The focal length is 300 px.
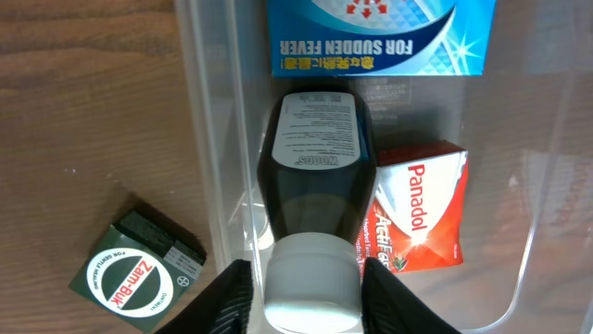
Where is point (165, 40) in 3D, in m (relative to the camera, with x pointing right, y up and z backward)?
(-0.076, 0.072, -0.169)

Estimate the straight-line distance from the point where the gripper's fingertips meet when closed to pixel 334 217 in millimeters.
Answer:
22

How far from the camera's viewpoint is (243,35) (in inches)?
6.60

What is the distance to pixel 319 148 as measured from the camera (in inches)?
4.39

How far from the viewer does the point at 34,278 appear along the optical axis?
0.225 meters

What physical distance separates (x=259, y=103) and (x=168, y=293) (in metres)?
0.136

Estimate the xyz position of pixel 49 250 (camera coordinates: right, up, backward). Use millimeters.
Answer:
(-181, -60, -216)

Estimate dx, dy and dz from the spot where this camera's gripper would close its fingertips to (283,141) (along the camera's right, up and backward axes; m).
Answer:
(-0.005, 0.044, -0.021)

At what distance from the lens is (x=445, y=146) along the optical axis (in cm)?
16.7

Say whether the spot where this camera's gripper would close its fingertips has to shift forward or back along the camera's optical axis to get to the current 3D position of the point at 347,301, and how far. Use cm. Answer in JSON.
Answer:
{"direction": "back", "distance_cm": 1.7}

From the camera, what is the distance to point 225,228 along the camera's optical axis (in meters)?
0.207

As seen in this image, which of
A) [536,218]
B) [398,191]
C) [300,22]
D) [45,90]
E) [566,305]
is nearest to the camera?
[300,22]

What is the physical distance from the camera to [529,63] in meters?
0.170

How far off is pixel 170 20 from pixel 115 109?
6.4 cm

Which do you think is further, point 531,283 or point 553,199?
point 531,283

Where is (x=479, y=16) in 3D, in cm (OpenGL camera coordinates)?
(8.1, 6.8, -13.3)

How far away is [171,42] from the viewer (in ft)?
0.557

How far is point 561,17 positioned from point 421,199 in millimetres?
126

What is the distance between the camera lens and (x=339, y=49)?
5.41 inches

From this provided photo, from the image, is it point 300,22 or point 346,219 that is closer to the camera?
point 346,219

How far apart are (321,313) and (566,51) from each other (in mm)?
198

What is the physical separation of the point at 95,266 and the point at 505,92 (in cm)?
27.2

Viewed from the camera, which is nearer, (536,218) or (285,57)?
(285,57)

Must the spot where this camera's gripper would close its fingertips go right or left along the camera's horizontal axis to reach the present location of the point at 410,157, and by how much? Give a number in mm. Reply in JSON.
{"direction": "right", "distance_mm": 60}

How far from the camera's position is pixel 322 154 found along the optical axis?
109 mm

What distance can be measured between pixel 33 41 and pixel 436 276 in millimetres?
297

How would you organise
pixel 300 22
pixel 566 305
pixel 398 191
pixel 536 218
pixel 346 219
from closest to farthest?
pixel 346 219
pixel 300 22
pixel 398 191
pixel 536 218
pixel 566 305
